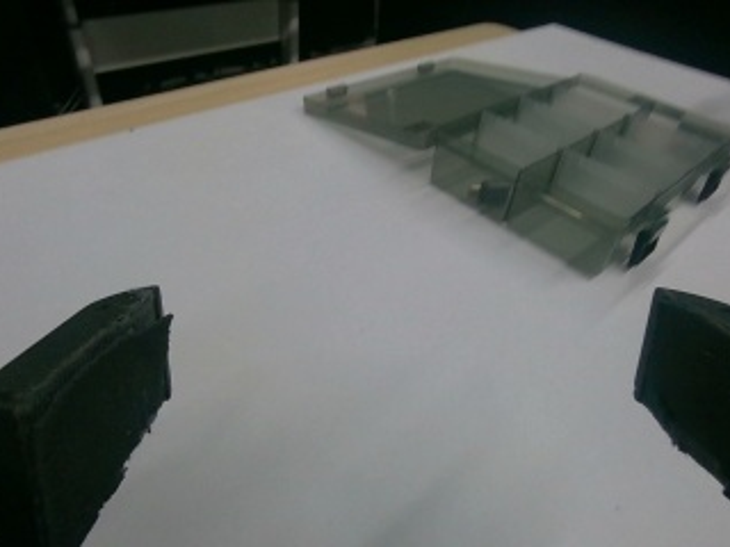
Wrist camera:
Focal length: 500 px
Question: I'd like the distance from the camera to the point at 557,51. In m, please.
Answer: About 0.600 metres.

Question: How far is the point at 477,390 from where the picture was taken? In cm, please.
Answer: About 22.3 centimetres.

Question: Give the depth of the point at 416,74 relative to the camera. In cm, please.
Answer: About 49.0 centimetres.

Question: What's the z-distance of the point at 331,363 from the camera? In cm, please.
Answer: About 22.7 centimetres.

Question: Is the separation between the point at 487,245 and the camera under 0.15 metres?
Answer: No.

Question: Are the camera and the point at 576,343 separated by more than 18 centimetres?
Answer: Yes.

